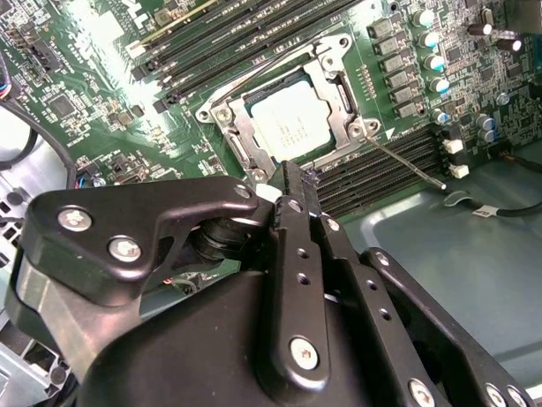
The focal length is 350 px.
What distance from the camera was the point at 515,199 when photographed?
0.212 m

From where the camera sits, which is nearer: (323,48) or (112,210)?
(112,210)

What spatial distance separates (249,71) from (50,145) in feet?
0.435

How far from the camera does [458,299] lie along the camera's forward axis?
0.184 meters

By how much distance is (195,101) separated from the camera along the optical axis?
0.214 m

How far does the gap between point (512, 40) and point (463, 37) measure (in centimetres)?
2.6

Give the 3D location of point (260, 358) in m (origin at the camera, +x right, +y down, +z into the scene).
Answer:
(-0.002, 0.029, 0.065)

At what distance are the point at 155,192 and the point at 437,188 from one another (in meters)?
0.218

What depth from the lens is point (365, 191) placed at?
251 mm

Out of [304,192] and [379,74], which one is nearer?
[304,192]

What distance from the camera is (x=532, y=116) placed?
232 mm

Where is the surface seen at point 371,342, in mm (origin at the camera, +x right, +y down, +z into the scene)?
(22, 30, 76)

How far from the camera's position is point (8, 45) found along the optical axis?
0.193 m

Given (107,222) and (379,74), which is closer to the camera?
(107,222)

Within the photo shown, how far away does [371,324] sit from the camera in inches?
3.11

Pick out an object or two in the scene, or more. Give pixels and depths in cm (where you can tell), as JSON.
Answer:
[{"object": "cover", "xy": [339, 80], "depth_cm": 21.0}, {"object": "thin lever", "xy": [405, 163]}]

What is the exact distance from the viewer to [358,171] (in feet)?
0.797

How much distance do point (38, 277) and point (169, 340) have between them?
0.101 ft
